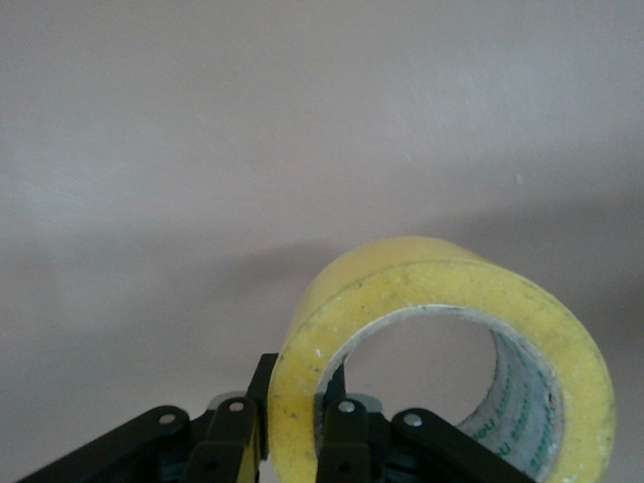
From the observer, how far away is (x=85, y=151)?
28.3cm

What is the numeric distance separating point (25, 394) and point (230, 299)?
0.185m

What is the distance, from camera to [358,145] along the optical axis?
292 mm

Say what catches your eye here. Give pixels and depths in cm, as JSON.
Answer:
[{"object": "tape", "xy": [443, 351], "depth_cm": 32.4}]

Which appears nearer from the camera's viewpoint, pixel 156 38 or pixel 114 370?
pixel 156 38

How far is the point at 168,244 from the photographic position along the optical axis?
29.8 cm

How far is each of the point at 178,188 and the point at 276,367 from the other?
8.08 inches

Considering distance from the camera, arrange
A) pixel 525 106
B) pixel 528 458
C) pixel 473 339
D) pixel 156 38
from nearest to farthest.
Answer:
1. pixel 528 458
2. pixel 156 38
3. pixel 525 106
4. pixel 473 339

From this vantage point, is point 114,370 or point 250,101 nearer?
point 250,101

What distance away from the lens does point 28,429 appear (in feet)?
1.043

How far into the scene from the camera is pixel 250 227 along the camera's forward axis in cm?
29.8

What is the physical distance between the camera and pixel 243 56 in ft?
0.909

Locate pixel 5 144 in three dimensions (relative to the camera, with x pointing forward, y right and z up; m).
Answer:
(0.279, -0.231, 0.073)

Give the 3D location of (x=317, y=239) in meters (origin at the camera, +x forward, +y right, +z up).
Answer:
(0.303, -0.006, 0.004)

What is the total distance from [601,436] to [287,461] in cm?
10.2

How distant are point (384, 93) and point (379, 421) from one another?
0.238 m

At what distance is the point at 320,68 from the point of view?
0.281 metres

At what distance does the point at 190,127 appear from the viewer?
0.284 meters
